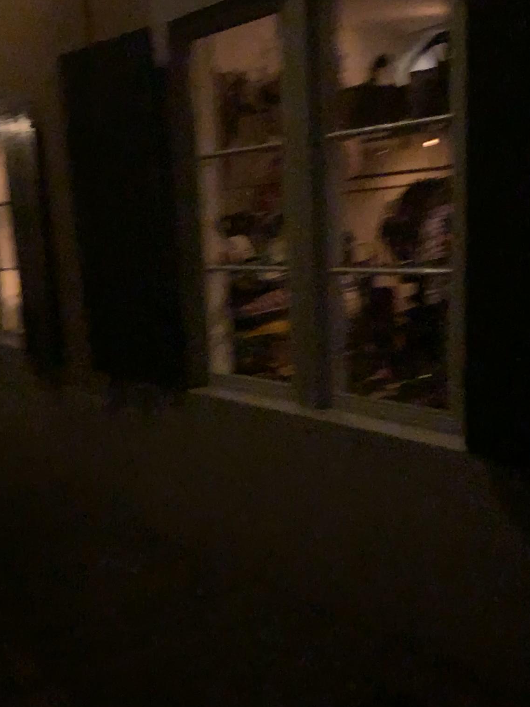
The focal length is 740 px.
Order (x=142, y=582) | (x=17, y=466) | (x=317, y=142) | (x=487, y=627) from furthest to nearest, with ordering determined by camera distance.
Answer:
(x=17, y=466)
(x=142, y=582)
(x=317, y=142)
(x=487, y=627)

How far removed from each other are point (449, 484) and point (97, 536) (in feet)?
6.64

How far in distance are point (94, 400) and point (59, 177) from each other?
124cm

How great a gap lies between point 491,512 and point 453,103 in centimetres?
125

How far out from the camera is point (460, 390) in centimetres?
226

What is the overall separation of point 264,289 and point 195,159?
2.14 feet

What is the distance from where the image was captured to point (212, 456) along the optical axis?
10.7 feet

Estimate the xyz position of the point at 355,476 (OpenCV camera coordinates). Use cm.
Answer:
(33, 45, 268)

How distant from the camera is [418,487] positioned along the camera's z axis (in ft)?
8.16

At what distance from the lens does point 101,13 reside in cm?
337

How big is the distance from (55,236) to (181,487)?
5.74 feet

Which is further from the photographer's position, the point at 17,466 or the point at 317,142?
the point at 17,466

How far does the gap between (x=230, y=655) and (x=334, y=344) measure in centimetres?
117

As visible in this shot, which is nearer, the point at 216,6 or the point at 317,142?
the point at 317,142

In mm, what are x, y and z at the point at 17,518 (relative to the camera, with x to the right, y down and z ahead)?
(-1349, 902, 4069)

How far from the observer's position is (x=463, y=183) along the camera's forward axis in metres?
2.15

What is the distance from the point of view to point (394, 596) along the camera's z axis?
2.64 meters

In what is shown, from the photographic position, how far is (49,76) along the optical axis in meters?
3.97

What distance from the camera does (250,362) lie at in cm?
347

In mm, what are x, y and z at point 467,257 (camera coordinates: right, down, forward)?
(591, -280, 2169)

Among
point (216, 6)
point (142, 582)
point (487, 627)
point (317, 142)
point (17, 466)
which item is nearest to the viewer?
point (487, 627)

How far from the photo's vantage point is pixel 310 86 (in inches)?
104
